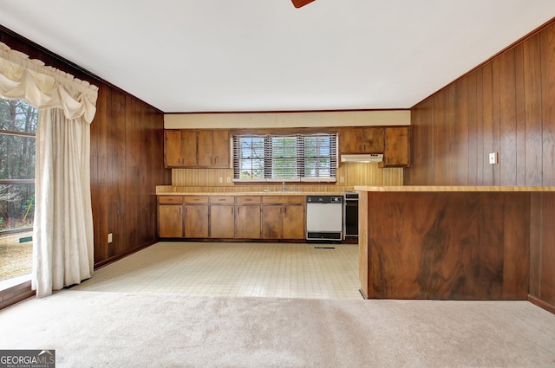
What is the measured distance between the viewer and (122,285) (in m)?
2.52

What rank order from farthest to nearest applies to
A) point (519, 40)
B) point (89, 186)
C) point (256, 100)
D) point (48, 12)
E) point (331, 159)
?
point (331, 159), point (256, 100), point (89, 186), point (519, 40), point (48, 12)

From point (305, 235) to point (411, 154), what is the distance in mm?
2500

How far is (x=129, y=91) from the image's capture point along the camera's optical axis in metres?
3.55

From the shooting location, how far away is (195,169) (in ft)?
16.3

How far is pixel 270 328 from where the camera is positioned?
68.8 inches

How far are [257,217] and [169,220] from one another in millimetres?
1637

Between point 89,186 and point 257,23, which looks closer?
point 257,23

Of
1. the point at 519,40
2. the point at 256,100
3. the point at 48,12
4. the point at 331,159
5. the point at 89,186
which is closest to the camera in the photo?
the point at 48,12

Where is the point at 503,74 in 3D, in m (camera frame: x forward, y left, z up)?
(2.39, -2.27, 1.10)

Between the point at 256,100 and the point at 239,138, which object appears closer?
the point at 256,100

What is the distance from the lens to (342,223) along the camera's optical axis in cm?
429

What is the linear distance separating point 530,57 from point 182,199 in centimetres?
485

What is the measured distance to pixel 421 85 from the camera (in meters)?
3.35

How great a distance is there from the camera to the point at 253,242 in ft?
14.3

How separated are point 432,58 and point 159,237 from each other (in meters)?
4.92

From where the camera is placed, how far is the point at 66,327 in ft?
5.75

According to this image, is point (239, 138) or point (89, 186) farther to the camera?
point (239, 138)

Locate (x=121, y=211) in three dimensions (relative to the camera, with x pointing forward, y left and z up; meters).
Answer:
(3.46, 2.26, -0.40)

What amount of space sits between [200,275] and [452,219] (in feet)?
8.74

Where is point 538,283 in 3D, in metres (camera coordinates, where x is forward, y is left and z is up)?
(2.07, -2.26, -0.87)

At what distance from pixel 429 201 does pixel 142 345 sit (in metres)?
2.49

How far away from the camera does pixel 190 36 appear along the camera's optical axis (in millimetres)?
2184
